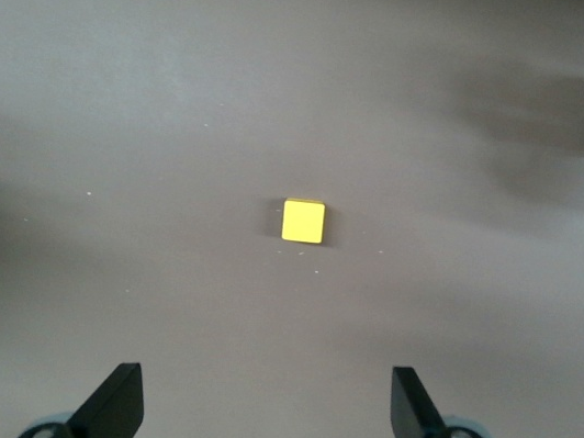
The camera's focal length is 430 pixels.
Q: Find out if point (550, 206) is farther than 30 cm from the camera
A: Yes
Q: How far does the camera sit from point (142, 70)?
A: 56.4 cm
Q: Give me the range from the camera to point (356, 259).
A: 58.4 cm
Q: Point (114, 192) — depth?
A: 59.0 cm
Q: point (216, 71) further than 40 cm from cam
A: Yes
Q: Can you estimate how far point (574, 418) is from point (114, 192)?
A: 72.8 cm
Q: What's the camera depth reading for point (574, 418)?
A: 59.7 cm
